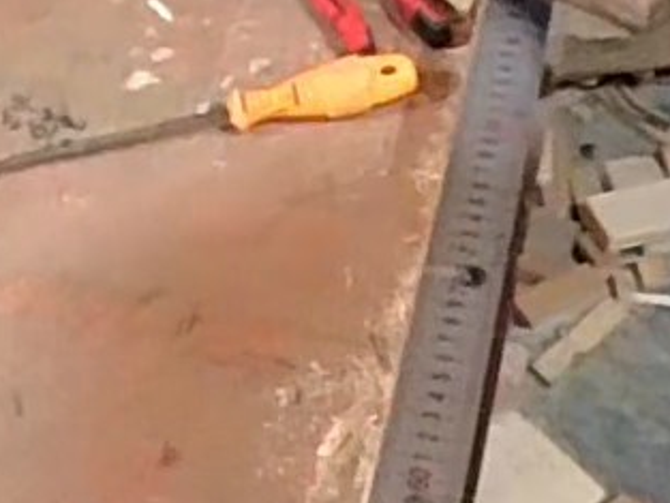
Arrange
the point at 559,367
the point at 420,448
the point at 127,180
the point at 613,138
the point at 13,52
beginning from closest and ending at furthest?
the point at 420,448 → the point at 127,180 → the point at 13,52 → the point at 559,367 → the point at 613,138

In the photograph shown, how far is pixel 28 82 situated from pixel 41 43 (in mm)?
37

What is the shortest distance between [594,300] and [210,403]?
1.096 metres

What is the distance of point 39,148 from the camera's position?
2.318 feet

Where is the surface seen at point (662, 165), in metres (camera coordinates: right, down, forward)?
(0.451, -0.118, 1.778)

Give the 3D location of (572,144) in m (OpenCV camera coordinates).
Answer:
(0.326, -0.147, 1.771)

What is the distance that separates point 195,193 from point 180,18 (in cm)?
14.2

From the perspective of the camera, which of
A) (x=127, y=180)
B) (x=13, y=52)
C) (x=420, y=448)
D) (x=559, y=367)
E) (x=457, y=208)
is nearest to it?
(x=420, y=448)

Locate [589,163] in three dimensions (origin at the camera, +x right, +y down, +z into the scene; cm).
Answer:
(34.7, -12.0, 175.9)

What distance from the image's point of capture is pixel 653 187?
5.735 ft

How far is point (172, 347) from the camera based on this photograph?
629 millimetres

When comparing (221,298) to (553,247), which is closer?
(221,298)

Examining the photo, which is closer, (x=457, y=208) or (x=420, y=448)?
(x=420, y=448)

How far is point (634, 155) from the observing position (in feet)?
5.842

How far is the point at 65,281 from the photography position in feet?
2.131

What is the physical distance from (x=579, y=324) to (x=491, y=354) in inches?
42.43

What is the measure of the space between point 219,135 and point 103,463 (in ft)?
0.671

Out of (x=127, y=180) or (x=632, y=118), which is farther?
(x=632, y=118)

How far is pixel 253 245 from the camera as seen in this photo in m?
0.662

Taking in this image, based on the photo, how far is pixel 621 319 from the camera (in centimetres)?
162.7

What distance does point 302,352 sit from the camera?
2.053ft

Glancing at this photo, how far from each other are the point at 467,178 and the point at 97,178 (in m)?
0.208

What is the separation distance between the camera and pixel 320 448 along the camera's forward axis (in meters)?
0.590
